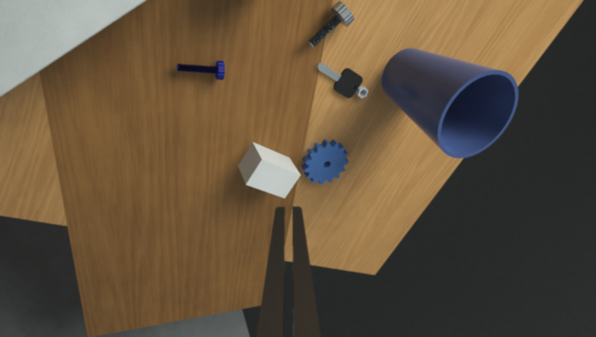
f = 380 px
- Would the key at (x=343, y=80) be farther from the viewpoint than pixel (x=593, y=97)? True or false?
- false
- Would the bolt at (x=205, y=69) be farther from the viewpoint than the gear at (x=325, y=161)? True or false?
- false
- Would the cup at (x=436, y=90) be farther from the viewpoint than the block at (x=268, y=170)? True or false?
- false
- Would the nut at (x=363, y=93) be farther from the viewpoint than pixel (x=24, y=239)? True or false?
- false
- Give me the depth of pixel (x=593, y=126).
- 168 cm
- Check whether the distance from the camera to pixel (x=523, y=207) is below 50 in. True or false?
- false
